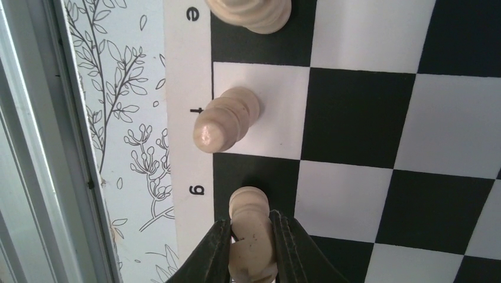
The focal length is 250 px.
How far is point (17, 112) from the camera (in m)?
0.118
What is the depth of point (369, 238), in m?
0.114
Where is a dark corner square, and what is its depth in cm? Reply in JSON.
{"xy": [433, 206], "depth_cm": 10.4}
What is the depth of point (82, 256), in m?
0.147
